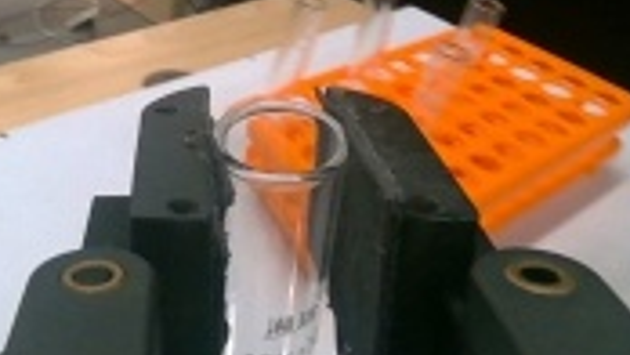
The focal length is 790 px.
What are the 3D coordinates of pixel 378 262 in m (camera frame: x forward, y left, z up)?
(0.084, -0.006, -0.009)

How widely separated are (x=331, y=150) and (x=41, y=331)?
0.042 meters

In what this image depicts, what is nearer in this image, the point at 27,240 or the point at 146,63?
the point at 27,240

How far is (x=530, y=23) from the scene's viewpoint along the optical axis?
129.7 cm

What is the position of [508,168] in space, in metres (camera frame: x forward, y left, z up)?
(0.417, -0.095, 0.005)

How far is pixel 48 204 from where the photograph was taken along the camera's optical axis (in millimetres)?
389

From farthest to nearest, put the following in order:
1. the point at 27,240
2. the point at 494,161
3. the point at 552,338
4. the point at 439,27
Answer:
the point at 439,27 > the point at 494,161 > the point at 27,240 > the point at 552,338

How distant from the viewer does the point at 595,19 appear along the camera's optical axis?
3.979 feet

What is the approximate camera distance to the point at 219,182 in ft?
0.284

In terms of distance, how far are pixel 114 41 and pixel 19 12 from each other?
1.558 m

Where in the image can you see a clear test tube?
(273,273)

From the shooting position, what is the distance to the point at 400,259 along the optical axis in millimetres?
82

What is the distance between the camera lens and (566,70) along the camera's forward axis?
1.735 ft

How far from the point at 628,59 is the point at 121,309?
1.222 m

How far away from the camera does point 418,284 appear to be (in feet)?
0.272

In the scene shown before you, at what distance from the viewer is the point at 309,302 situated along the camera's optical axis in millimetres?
98

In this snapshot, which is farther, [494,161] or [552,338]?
[494,161]

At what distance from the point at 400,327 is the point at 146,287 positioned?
28 mm
